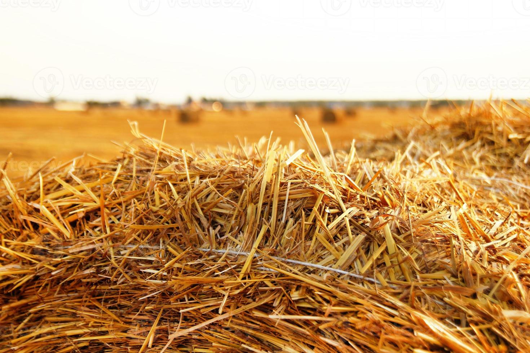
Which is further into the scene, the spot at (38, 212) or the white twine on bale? The spot at (38, 212)
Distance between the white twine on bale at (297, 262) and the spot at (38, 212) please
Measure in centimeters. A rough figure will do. Roughly 41 centimetres
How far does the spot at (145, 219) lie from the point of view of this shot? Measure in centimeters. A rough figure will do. Roughly 62 centimetres
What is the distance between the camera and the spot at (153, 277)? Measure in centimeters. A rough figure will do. Roughly 57 centimetres
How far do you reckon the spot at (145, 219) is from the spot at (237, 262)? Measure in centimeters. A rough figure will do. Roughly 15 centimetres
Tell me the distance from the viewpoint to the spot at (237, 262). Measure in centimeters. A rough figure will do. Roughly 55 centimetres
